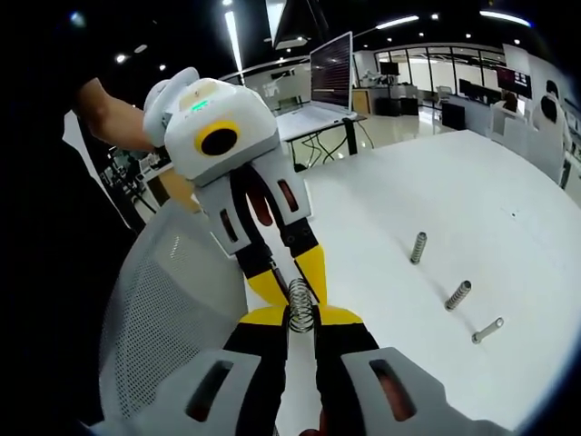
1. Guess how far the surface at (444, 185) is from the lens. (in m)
0.371 m.
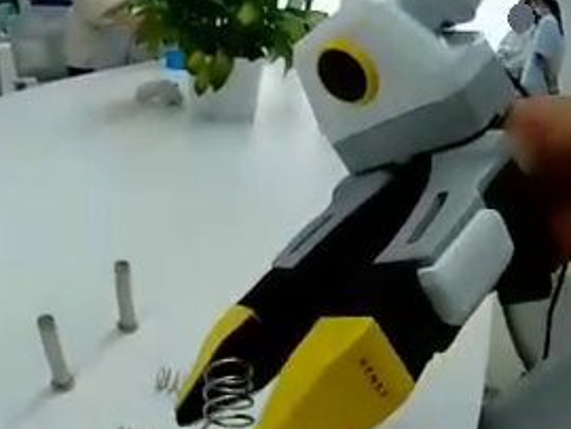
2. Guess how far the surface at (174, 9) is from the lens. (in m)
0.731 m.
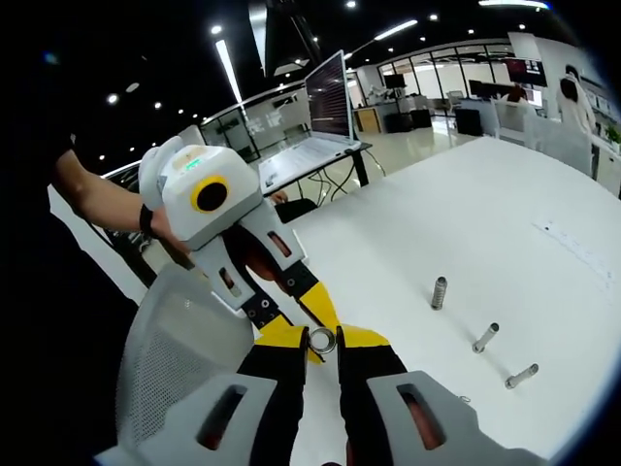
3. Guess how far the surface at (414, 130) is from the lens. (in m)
3.926 m.
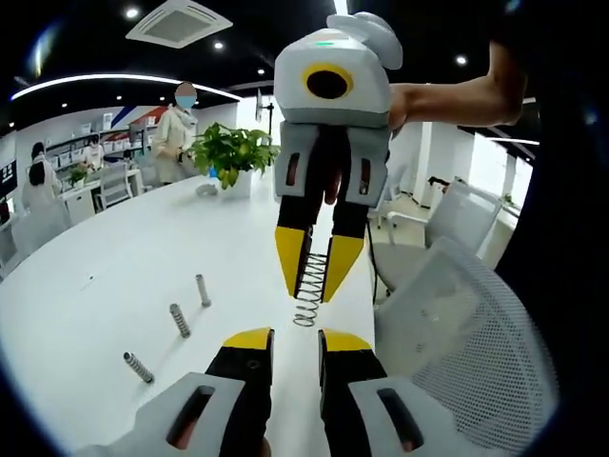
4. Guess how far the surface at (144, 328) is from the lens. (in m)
0.217 m.
